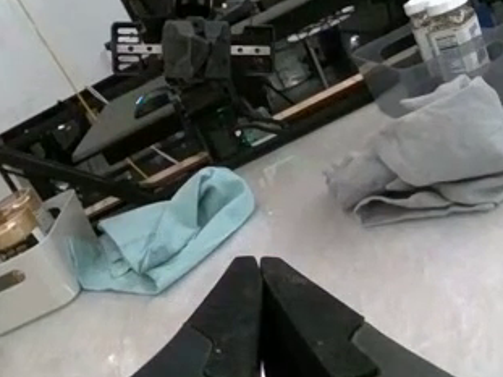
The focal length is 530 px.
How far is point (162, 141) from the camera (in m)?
1.133
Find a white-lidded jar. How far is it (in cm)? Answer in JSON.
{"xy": [453, 25], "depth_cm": 60.2}
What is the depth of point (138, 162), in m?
1.092
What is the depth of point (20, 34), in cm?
332.7
